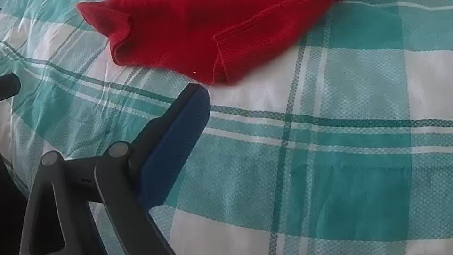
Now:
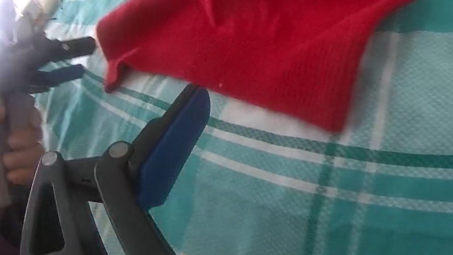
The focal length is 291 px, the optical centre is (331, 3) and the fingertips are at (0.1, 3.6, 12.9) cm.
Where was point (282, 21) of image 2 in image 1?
[246, 36]
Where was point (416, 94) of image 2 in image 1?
[337, 85]
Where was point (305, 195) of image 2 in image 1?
[274, 147]
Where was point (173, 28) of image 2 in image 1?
[150, 33]
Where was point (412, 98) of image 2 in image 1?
[334, 88]
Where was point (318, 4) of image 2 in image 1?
[271, 26]
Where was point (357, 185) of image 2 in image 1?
[307, 139]
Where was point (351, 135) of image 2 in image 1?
[300, 108]
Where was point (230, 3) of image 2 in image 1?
[206, 19]
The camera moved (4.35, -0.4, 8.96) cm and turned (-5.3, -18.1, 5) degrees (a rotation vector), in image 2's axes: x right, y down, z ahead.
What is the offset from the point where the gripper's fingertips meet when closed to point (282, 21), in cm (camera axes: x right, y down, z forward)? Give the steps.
In image 1: (246, 36)
Lens distortion: small
With the camera's turn undone = (246, 36) rotated by (5.3, 18.1, -5) degrees = (342, 11)
Disparity in x = 342 − 282 = 60 px
Pixels from centre = 342 − 331 = 11 px
Depth = (focal length × move right − pixels from centre × move ahead) / disparity = (291 × 4.35 − 11 × 8.96) / 60 = (1265.85 − 98.56) / 60 = 1167.29 / 60 = 19.5 cm
Right of the camera = (x − centre x) × depth / focal length = (282 − 331) × 19.5 / 291 = -3.3 cm
Down from the camera = (y − centre y) × depth / focal length = (21 − 3) × 19.5 / 291 = 1.2 cm
Offset = (right, down, depth) − fingertips = (-3.3, 1.2, 19.5) − (0.1, 3.6, 12.9) = (-3.4, -2.4, 6.6) cm
Between the fingers? no
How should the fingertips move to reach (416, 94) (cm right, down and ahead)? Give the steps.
In image 1: (337, 85)
Lens distortion: too large to triangulate
Estimated depth ≈ 14.3 cm
Right of the camera ≈ 4.5 cm
Down from the camera ≈ 4.8 cm
Offset = (right, down, depth) − fingertips = (4.5, 4.8, 14.3) − (0.1, 3.6, 12.9) = (4.4, 1.2, 1.4) cm
Between the fingers? maybe
